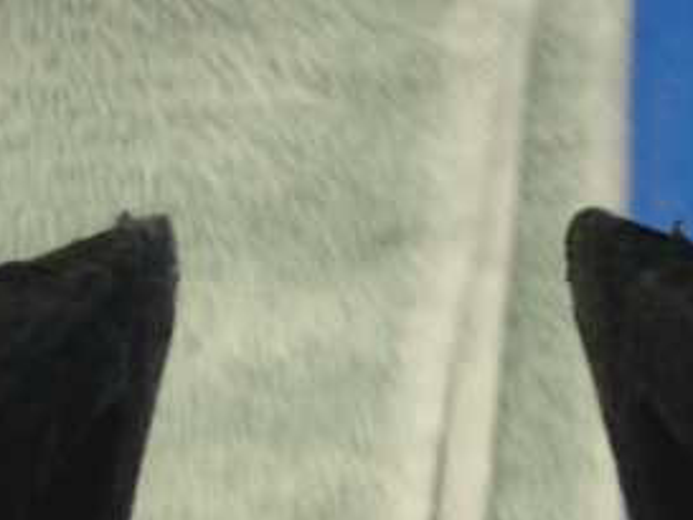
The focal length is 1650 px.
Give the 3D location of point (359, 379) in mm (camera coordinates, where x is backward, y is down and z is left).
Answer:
(-254, 18, -2)

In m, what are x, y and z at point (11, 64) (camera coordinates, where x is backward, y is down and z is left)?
(-0.228, -0.027, 0.046)

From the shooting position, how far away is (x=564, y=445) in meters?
0.265

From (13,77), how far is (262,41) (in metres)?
0.035

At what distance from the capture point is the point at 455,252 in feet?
0.820

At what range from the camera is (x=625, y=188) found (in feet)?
0.830

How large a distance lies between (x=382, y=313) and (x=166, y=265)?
0.108m

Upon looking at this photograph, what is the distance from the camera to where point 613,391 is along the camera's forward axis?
14.4 centimetres

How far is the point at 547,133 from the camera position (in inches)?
9.68

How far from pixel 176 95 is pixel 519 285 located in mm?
61

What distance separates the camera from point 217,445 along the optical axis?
0.254 m

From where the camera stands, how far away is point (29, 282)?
12.4 centimetres

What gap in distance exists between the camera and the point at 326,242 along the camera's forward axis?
24.6 centimetres

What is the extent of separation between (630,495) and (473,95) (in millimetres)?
111

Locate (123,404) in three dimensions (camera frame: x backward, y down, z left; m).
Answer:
(-0.131, 0.011, 0.018)

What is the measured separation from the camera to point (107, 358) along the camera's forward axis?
4.77 inches

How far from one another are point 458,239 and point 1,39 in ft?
0.241

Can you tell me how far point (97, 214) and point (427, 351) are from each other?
0.055 metres
